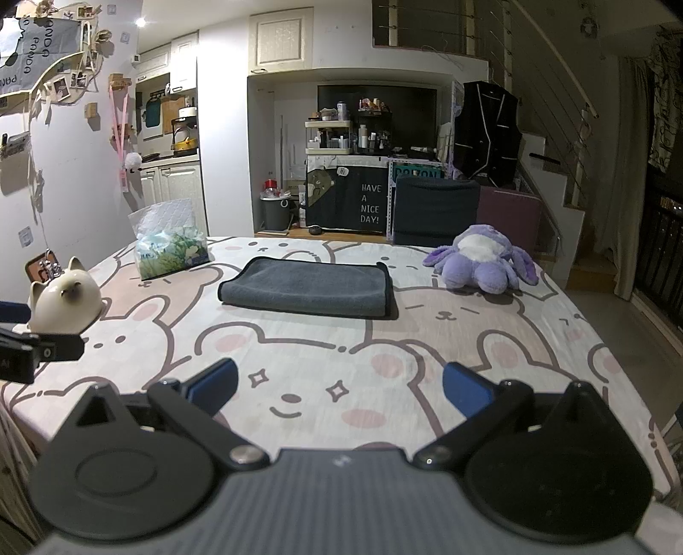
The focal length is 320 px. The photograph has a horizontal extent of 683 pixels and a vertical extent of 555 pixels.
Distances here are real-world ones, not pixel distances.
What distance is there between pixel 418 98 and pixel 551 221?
140.7 cm

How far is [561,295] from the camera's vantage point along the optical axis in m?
0.58

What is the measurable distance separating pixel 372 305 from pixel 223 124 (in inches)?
86.10

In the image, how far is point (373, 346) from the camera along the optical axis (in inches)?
17.69

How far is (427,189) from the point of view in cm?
128.5

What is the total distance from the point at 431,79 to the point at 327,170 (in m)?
1.04

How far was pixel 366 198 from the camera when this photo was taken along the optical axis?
2.25 metres

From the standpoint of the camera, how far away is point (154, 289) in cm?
58.7

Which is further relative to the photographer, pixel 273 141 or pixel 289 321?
pixel 273 141

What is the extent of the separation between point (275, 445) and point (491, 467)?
11.61 inches

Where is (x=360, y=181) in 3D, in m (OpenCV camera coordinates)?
(0.137, -0.782, 2.201)

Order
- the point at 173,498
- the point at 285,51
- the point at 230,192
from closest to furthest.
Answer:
1. the point at 173,498
2. the point at 285,51
3. the point at 230,192

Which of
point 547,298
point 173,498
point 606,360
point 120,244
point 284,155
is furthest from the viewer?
point 284,155

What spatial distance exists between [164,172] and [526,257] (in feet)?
8.83

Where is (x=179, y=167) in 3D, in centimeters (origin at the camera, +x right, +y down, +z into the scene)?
(-132.9, -101.4, 224.2)

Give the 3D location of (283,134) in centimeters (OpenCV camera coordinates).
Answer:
(-48.6, -131.9, 243.6)

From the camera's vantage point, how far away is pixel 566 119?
5.364 ft

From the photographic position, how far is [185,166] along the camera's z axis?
2234mm

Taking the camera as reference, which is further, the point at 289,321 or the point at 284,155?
the point at 284,155

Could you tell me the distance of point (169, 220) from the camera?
2.112ft

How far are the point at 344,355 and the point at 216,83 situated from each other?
93.00 inches

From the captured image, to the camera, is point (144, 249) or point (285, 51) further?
point (285, 51)

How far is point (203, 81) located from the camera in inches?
73.38
